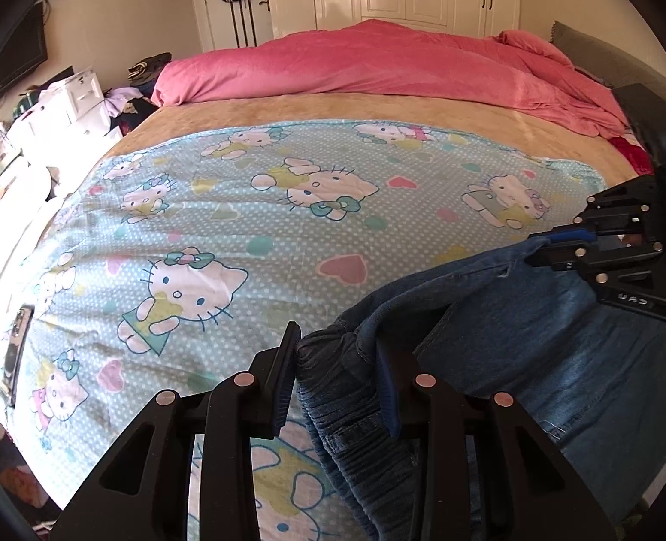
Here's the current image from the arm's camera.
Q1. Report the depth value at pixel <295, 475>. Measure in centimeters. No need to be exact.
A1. 12 centimeters

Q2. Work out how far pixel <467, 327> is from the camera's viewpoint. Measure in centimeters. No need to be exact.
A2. 13 centimeters

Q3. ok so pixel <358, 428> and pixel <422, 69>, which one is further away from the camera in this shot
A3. pixel <422, 69>

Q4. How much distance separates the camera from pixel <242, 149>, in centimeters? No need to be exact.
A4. 32 centimeters

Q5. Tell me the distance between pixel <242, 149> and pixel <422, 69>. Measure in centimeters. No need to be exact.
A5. 45 centimeters

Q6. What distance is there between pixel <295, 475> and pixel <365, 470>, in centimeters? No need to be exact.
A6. 5 centimeters

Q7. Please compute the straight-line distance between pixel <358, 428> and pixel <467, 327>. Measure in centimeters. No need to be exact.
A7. 8 centimeters

